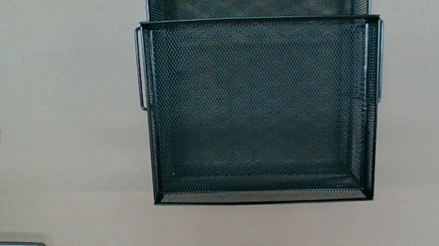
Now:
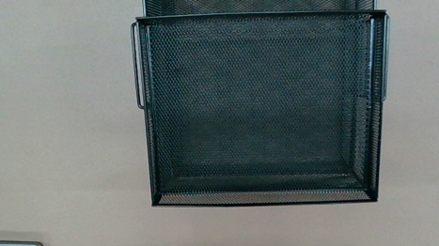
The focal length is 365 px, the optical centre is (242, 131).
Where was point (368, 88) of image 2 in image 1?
[364, 90]
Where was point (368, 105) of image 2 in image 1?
[364, 107]
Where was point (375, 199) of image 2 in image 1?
[371, 198]
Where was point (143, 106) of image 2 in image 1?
[146, 108]
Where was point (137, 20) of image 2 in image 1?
[141, 24]
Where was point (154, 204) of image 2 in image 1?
[156, 202]
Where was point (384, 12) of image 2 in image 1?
[377, 17]
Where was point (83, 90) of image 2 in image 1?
[87, 93]
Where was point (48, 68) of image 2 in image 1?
[53, 71]
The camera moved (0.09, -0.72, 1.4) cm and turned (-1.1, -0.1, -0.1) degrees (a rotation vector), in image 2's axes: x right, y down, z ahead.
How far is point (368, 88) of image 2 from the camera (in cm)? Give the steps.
In image 1: (364, 90)
Lens distortion: small
Without the rotation = (364, 90) rotated by (1.1, 0.1, 0.1) degrees = (365, 83)
Parallax in y = 83 - 88 = -5 px, too small to triangulate
Estimated depth ≈ 40.8 cm
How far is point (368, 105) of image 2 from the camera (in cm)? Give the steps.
In image 1: (364, 107)
Lens distortion: small
Without the rotation = (364, 107) rotated by (1.1, 0.1, 0.1) degrees = (365, 100)
Parallax in y = 100 - 105 = -5 px, too small to triangulate
Estimated depth ≈ 41.0 cm
